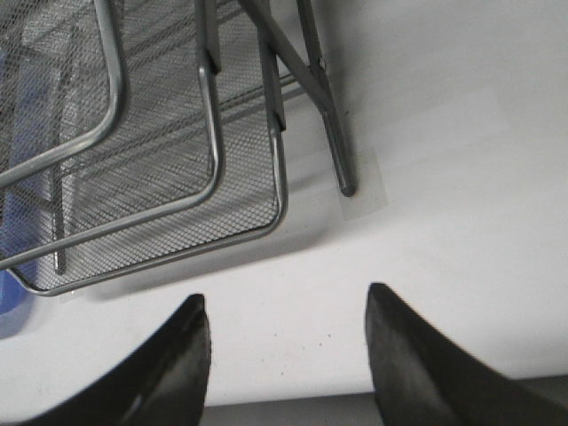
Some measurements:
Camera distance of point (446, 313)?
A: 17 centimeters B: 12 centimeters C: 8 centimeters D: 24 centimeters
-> D
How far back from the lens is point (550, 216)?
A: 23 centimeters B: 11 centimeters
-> A
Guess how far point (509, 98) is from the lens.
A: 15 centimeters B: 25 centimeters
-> B
